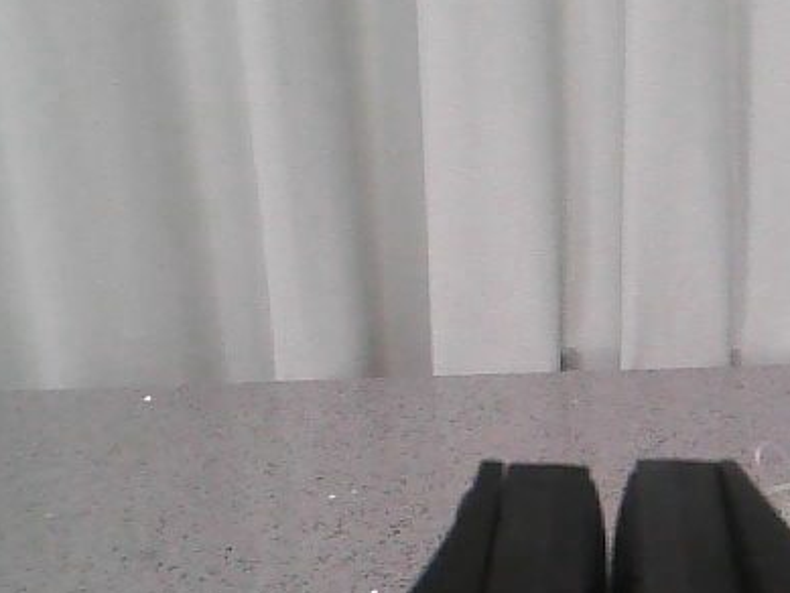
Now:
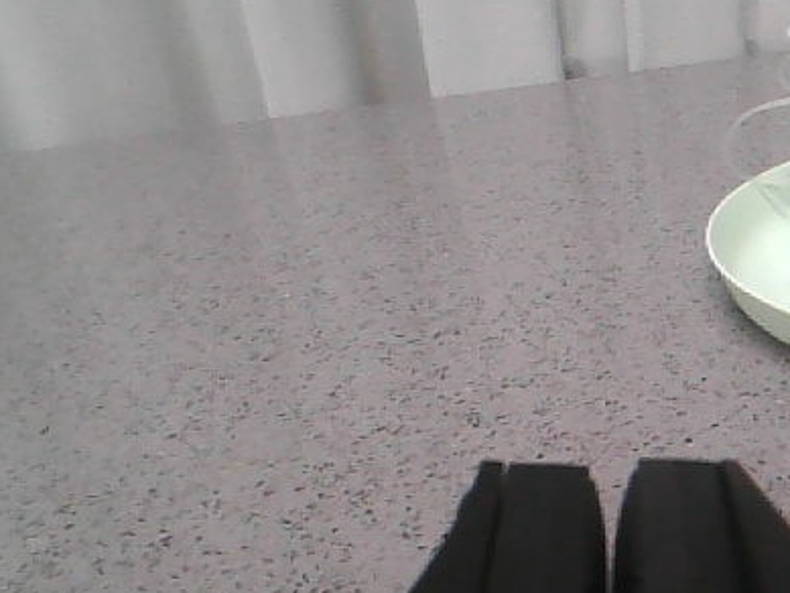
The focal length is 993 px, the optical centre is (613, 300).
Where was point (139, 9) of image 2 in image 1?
[168, 273]
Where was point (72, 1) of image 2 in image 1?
[106, 262]
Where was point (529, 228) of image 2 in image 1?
hidden
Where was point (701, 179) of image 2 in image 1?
hidden
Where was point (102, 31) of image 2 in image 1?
[130, 290]
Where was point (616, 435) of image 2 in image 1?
out of view
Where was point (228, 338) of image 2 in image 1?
out of view
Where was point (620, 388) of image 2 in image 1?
out of view
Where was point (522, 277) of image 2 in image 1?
out of view
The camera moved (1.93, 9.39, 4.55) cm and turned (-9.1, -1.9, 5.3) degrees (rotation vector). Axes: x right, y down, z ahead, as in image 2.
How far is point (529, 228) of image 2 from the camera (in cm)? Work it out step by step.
In image 1: hidden, so can't triangulate
Depth by eye ≈ 44.5 cm
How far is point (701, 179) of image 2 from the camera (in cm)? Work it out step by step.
In image 1: hidden, so can't triangulate
Depth by eye ≈ 47.6 cm
